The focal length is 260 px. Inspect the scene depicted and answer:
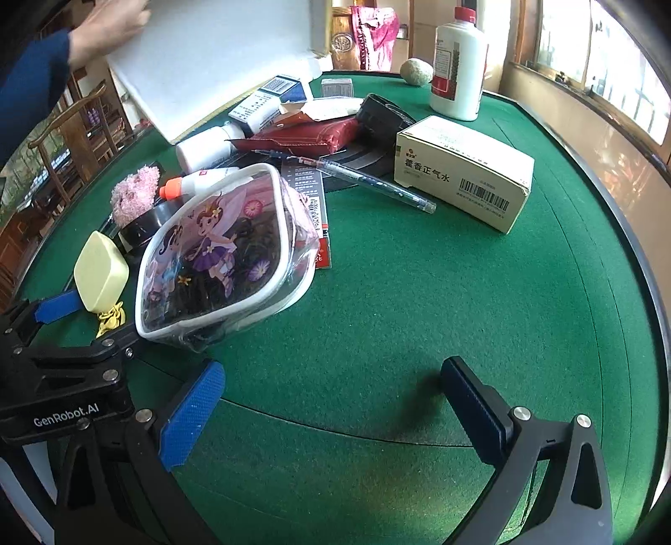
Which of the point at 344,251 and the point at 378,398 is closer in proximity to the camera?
the point at 378,398

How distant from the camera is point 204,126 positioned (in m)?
0.317

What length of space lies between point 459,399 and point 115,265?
0.204 m

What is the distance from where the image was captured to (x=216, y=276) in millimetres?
94

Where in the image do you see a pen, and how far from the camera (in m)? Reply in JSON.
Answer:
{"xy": [369, 180], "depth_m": 0.164}

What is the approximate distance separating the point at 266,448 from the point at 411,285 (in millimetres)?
110

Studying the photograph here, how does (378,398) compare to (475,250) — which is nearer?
(378,398)

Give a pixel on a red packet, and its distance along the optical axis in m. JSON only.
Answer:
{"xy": [302, 134], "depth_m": 0.169}

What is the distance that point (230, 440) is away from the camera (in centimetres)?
9.7

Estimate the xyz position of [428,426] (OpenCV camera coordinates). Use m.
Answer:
(0.042, 0.063, 0.096)

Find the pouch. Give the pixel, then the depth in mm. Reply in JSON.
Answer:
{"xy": [226, 255], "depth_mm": 95}

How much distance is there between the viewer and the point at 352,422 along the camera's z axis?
0.330ft

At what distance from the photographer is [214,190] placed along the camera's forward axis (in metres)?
0.108

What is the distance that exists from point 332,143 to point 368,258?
87mm

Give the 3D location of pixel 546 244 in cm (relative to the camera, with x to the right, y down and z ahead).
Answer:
(16.6, -3.1, 14.8)

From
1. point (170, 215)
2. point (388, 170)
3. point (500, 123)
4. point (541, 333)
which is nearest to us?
point (541, 333)

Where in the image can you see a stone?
(414, 71)

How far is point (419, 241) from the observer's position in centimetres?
15.4

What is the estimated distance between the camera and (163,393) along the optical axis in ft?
0.355

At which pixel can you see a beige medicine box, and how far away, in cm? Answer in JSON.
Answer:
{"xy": [461, 172], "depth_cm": 14.5}

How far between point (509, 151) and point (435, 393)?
7.23 inches

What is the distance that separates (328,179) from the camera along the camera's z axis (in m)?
0.192
